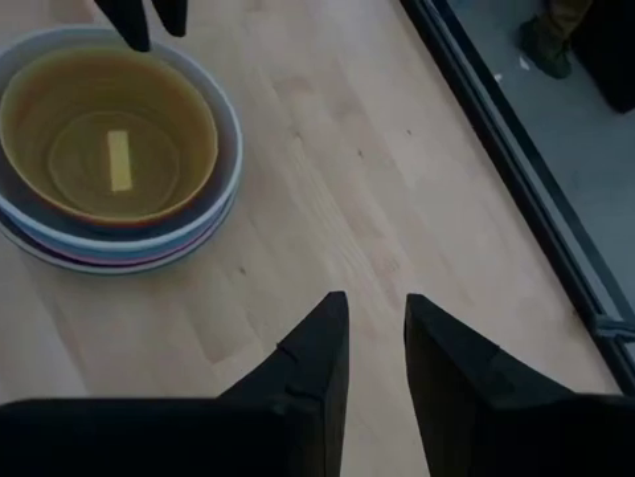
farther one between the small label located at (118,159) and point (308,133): Point (308,133)
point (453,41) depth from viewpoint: 52.2 cm
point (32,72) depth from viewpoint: 27.2 cm
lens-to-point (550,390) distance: 5.9 cm
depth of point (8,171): 26.4 cm
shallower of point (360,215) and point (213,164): Point (213,164)
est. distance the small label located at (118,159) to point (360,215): 22.7 cm
